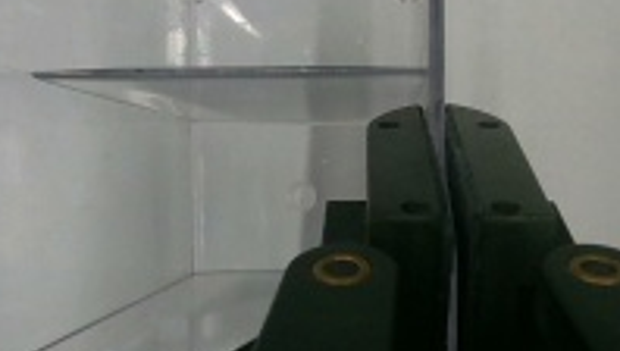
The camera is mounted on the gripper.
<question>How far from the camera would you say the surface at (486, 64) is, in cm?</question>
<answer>about 22.0cm</answer>
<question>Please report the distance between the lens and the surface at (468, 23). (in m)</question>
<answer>about 0.223m</answer>
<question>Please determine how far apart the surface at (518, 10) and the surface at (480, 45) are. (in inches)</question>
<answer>about 0.7in</answer>
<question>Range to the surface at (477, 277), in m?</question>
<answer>about 0.076m</answer>
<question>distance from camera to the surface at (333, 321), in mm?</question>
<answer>about 65mm</answer>
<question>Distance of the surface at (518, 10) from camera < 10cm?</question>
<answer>no</answer>
